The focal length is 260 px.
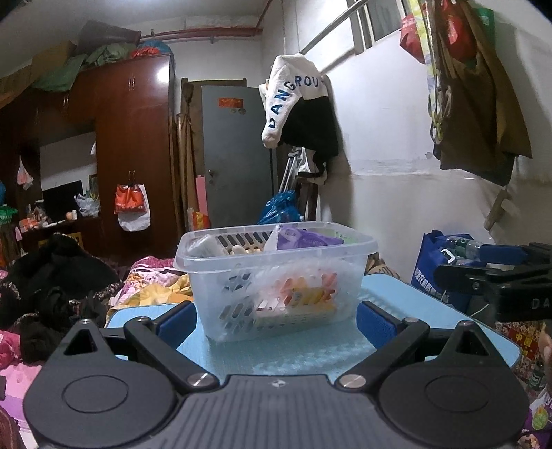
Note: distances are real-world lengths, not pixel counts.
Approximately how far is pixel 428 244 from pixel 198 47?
3.255 meters

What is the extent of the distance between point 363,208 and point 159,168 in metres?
1.863

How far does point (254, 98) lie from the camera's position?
254.2 cm

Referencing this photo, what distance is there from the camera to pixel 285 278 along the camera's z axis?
32.6cm

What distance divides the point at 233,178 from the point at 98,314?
211.1 cm

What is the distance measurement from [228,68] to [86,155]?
1987 mm

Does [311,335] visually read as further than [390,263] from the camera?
No

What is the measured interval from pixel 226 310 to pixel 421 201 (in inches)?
35.75

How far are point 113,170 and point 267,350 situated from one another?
245.4 centimetres

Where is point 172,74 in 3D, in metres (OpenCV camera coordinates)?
(-1.116, -1.834, 2.144)

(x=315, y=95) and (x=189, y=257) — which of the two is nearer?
(x=189, y=257)

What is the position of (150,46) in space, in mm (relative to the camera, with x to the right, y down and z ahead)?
(-1299, -2056, 1814)

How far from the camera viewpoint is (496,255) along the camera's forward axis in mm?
186

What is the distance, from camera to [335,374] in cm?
26.9

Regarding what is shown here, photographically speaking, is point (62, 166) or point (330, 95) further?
point (62, 166)

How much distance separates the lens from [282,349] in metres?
0.322

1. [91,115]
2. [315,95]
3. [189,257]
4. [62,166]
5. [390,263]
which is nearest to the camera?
[189,257]

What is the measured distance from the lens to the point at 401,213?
102.7 cm

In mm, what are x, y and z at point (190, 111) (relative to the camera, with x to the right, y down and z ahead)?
(-982, -1524, 2522)

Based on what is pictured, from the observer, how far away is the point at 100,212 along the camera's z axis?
2088mm

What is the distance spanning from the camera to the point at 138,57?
5.775 ft

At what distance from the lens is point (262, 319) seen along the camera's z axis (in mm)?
340

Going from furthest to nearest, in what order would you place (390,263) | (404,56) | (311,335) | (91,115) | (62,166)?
(62,166) → (91,115) → (390,263) → (404,56) → (311,335)
